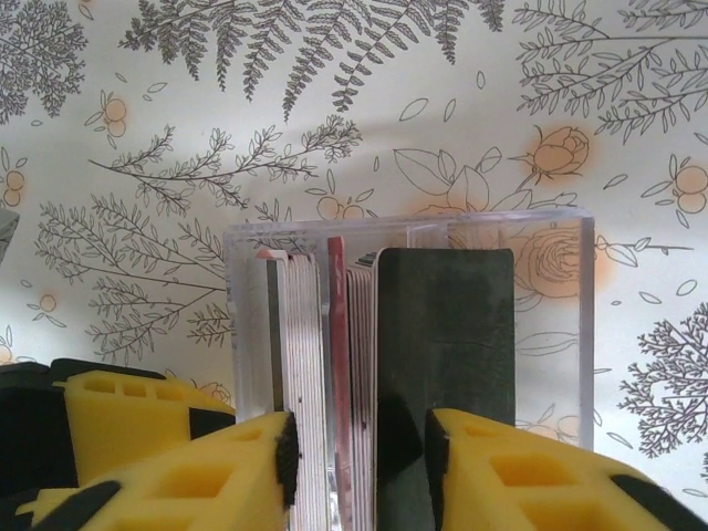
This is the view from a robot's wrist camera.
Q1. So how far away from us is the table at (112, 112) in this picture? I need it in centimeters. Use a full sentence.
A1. The estimated depth of the table at (112, 112) from the camera is 18.7 cm.

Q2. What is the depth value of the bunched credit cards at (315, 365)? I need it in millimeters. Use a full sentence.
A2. The distance from the camera to the bunched credit cards at (315, 365) is 117 mm.

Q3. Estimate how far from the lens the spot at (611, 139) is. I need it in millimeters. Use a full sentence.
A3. In this image, the depth of the spot at (611, 139) is roughly 152 mm.

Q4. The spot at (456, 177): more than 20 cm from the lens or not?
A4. no

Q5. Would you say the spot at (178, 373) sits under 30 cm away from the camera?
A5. yes

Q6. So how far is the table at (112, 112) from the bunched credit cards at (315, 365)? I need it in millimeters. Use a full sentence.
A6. A straight line from the table at (112, 112) to the bunched credit cards at (315, 365) would be 152 mm long.

